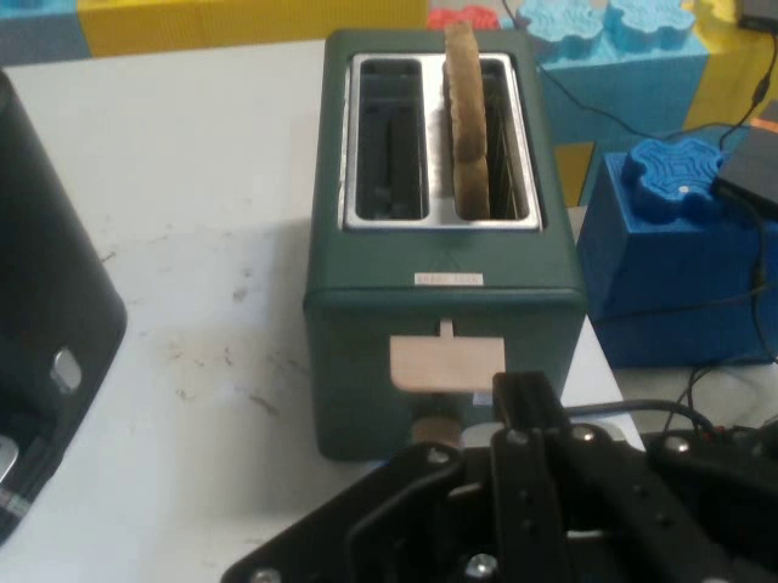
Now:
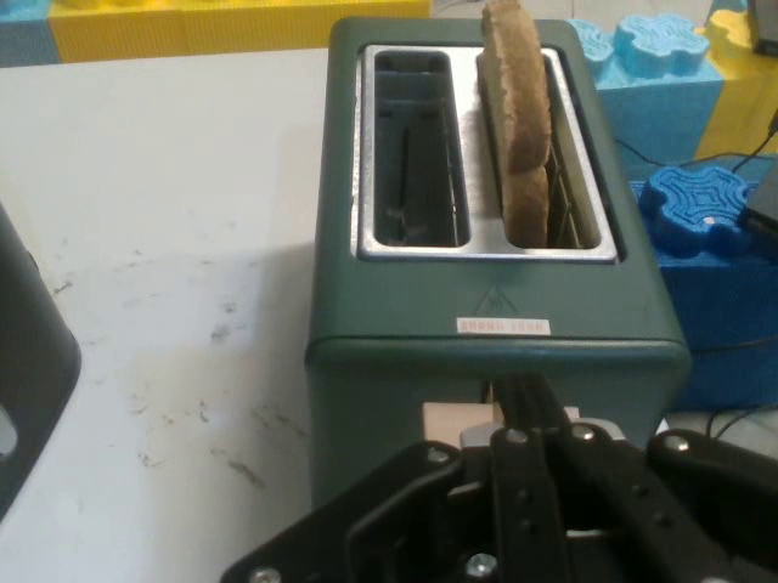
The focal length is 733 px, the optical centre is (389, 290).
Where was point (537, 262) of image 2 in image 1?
[480, 231]
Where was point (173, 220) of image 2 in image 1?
[197, 198]
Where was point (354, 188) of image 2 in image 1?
[341, 174]
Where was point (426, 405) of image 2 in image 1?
[392, 337]
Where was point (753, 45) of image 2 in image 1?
[737, 20]
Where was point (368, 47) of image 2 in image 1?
[356, 56]
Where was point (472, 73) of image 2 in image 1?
[439, 77]
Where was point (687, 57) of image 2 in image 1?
[673, 33]
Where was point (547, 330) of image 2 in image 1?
[481, 282]
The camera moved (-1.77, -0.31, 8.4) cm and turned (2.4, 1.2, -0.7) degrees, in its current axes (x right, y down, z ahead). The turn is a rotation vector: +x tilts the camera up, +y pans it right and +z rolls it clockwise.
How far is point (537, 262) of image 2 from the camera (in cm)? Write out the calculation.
Match in image 1: (480, 231)
Lens distortion: small
Without the rotation = (480, 231) rotated by (-2.4, -1.2, 0.7) degrees = (465, 263)
Shift in x = 465 − 537 = -72 px
Pixels from centre = 465 − 389 = 76 px
Depth = (focal length × move right − pixels from centre × move ahead) ÷ shift = (733 × (-1.77) − 76 × 8.4) ÷ (-72) = (-1297.41 − 638.4) ÷ (-72) = -1935.81 ÷ (-72) = 26.9 cm
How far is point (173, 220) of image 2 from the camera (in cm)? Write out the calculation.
Match in image 1: (197, 198)
Lens distortion: small
Without the rotation = (197, 198) rotated by (-2.4, -1.2, 0.7) degrees = (182, 226)
Shift in x = 182 − 173 = 9 px, too small to triangulate
Depth ≈ 49.4 cm
